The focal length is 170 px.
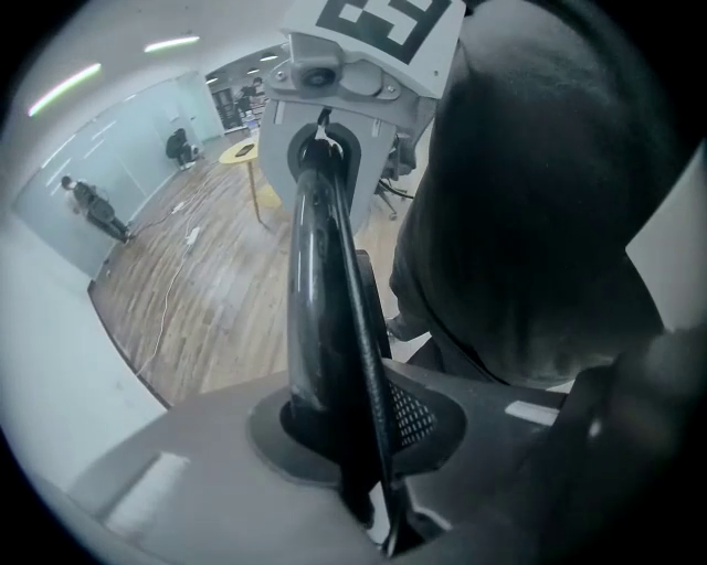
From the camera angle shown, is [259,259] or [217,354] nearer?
[217,354]

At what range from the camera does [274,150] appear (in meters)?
0.083

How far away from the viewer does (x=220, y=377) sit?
0.820 m

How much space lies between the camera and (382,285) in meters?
1.157

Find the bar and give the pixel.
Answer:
(319, 298)

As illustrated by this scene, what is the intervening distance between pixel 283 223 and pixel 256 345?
1.077 meters

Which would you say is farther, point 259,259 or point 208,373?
point 259,259

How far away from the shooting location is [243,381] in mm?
828

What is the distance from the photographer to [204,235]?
1419 millimetres

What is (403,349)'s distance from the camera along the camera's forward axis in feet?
3.080

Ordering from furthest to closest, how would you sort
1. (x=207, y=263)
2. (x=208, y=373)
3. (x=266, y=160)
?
(x=207, y=263) > (x=208, y=373) > (x=266, y=160)

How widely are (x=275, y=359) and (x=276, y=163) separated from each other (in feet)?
3.533

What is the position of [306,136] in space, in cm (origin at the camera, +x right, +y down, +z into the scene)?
(-2.8, -8.8, 8.3)

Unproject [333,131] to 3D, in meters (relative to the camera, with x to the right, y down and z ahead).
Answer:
(-0.012, -0.094, 0.086)

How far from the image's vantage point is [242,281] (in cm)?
116.1

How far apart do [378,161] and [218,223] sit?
2101mm

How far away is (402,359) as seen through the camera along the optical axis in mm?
913

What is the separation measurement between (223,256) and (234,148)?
0.900m
